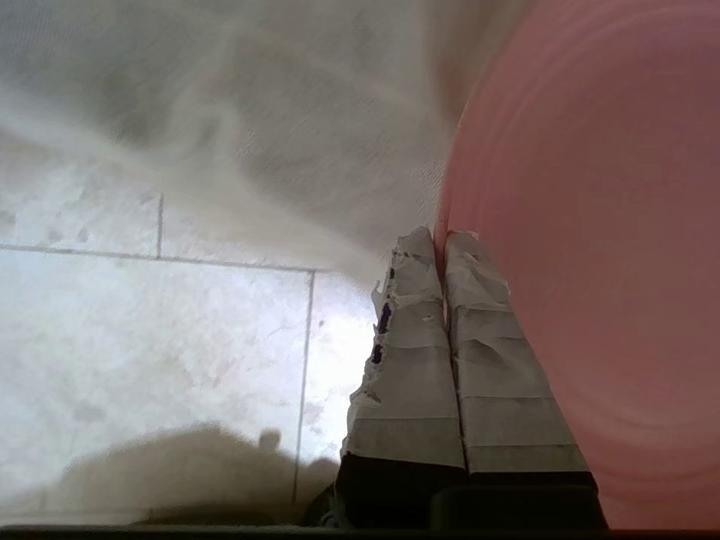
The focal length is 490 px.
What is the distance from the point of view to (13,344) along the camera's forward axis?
58.1 centimetres

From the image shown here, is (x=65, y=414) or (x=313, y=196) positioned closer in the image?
(x=313, y=196)

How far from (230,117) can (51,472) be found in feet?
2.11

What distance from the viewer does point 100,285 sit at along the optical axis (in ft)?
1.91

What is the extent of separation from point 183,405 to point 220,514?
0.16 m

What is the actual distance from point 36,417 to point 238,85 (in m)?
0.61

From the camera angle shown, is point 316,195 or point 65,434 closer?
point 316,195

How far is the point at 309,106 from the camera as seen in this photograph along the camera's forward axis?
5.73 inches

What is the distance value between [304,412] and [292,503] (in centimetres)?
13.3

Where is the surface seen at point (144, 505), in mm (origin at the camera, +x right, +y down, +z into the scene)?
(-274, 301, 636)

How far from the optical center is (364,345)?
0.65 metres

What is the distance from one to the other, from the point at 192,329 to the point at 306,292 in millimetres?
143

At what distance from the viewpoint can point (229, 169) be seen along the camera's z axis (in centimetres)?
15.5

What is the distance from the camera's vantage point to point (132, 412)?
61.4 cm

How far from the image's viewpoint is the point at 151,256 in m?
0.58

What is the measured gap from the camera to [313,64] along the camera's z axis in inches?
5.76

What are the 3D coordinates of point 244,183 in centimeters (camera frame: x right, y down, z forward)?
(-3.6, -2.7, 15.7)

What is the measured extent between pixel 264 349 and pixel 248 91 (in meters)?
0.51

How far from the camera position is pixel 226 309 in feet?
2.00

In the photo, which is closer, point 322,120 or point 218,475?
point 322,120

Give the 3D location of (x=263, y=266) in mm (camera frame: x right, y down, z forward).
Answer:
(-116, -4, 606)
